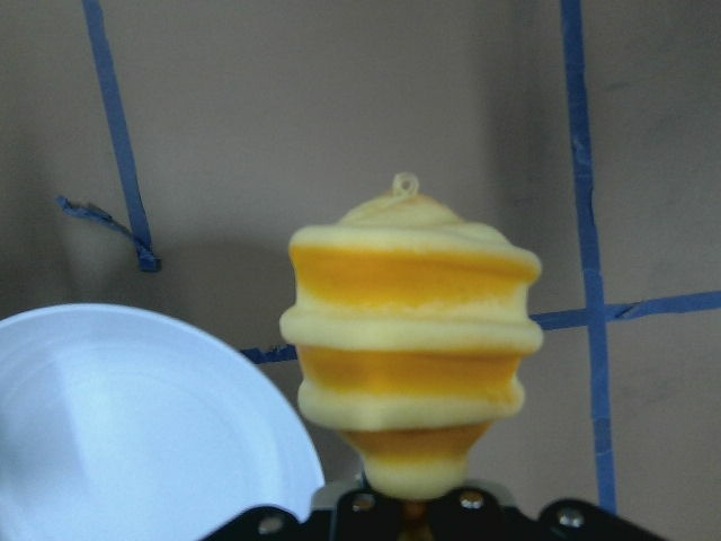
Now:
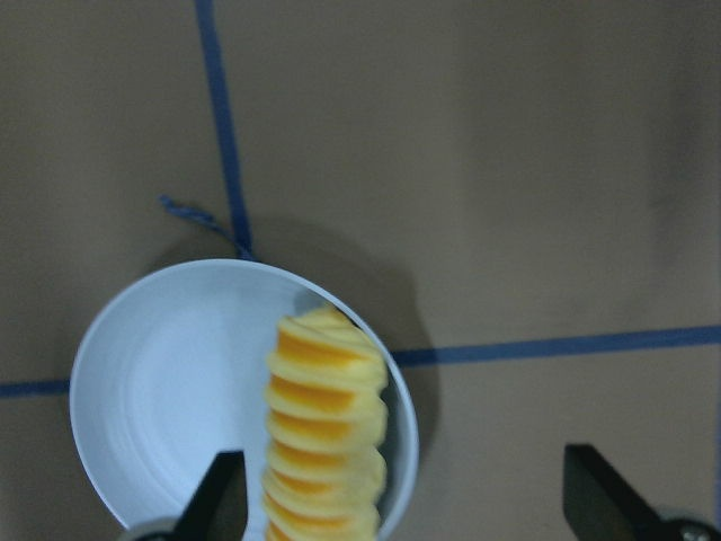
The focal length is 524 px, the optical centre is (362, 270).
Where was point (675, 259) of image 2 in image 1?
[548, 249]
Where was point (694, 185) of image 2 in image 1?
[561, 181]
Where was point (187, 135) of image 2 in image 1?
[84, 136]
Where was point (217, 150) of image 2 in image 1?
[116, 150]
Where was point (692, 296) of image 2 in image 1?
[564, 283]
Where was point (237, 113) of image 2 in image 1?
[134, 114]
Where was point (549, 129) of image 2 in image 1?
[431, 130]
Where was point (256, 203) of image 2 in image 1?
[156, 202]
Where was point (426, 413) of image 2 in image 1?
hidden
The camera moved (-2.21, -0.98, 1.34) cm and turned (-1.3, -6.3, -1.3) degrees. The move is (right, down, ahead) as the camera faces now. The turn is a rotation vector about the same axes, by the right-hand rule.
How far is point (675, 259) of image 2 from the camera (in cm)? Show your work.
In image 1: (548, 249)
Lens distortion: small
With the camera's turn undone = (548, 249) rotated by (1.3, 6.3, 1.3) degrees = (617, 241)
Disparity in x = 617 - 675 = -58 px
Pixels from centre = 617 - 362 = 255 px
Depth = (focal length * move right - pixels from centre * move ahead) / disparity = (524 * (-2.21) - 255 * 1.34) / (-58) = (-1158.04 - 341.7) / (-58) = -1499.74 / (-58) = 25.9 cm
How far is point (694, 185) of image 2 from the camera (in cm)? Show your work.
In image 1: (561, 181)
Lens distortion: small
With the camera's turn undone = (561, 181) rotated by (1.3, 6.3, 1.3) degrees = (633, 169)
Disparity in x = 633 - 694 = -61 px
Pixels from centre = 633 - 362 = 271 px
Depth = (focal length * move right - pixels from centre * move ahead) / disparity = (524 * (-2.21) - 271 * 1.34) / (-61) = (-1158.04 - 363.14) / (-61) = -1521.18 / (-61) = 24.9 cm
